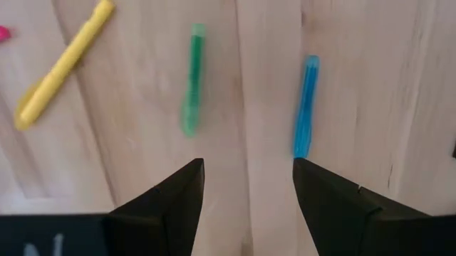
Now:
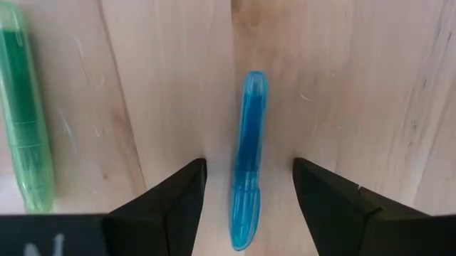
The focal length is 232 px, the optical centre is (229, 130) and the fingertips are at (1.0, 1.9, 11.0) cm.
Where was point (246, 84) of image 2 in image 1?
[308, 61]
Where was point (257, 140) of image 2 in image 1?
[312, 91]
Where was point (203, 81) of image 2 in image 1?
[284, 61]
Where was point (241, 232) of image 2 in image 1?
[301, 144]
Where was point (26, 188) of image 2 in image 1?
[187, 117]
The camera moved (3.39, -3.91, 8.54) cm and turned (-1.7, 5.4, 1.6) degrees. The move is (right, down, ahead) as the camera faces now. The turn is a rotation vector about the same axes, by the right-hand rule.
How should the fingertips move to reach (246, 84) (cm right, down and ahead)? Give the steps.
In image 1: (308, 61)
Lens distortion: small
Without the rotation = (308, 61) rotated by (1.7, -5.4, -1.6) degrees = (283, 54)
Disparity in x = 283 − 246 = 37 px
Pixels from centre = 283 − 229 = 54 px
Depth = (focal length × move right − pixels from centre × move ahead) / disparity = (232 × 3.39 − 54 × 8.54) / 37 = (786.48 − 461.16) / 37 = 325.32 / 37 = 8.8 cm
Right of the camera = (x − centre x) × depth / focal length = (246 − 229) × 8.8 / 232 = 0.6 cm
Down from the camera = (y − centre y) × depth / focal length = (84 − 130) × 8.8 / 232 = -1.7 cm
From the fingertips = (right, down, depth) − fingertips = (0.6, -1.7, 8.8) − (1.0, 1.9, 11.0) = (-0.4, -3.6, -2.2) cm
If I closed now, would that point be between the fingertips? no
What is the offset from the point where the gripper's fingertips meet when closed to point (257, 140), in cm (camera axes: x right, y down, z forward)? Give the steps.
In image 1: (312, 91)
Lens distortion: small
Without the rotation = (312, 91) rotated by (1.7, -5.4, -1.6) degrees = (287, 83)
Disparity in y = 83 − 140 = -57 px
Pixels from centre = 83 − 130 = -47 px
Depth = (focal length × move down − pixels from centre × move ahead) / disparity = (232 × (-3.91) − (-47) × 8.54) / (-57) = (-907.12 − (-401.38)) / (-57) = -505.74 / (-57) = 8.9 cm
Right of the camera = (x − centre x) × depth / focal length = (257 − 229) × 8.9 / 232 = 1.1 cm
Down from the camera = (y − centre y) × depth / focal length = (140 − 130) × 8.9 / 232 = 0.4 cm
From the fingertips = (right, down, depth) − fingertips = (1.1, 0.4, 8.9) − (1.0, 1.9, 11.0) = (0.1, -1.5, -2.1) cm
If I closed now, would that point be between the fingertips? no
